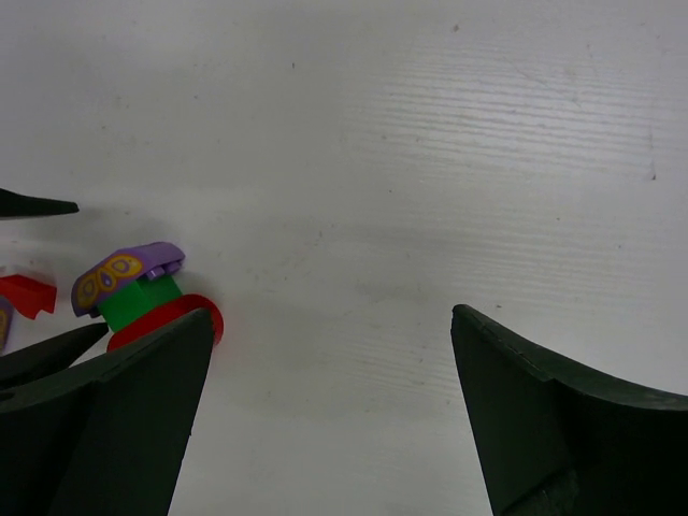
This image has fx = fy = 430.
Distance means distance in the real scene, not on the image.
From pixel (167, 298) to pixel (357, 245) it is 0.12m.
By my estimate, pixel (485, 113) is 0.22m from the camera.
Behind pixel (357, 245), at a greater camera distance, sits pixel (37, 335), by 0.05m.
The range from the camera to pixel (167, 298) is 0.25m.
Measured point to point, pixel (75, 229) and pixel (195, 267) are 0.09m apart.
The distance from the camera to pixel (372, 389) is 0.25m.
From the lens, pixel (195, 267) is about 0.26m away.
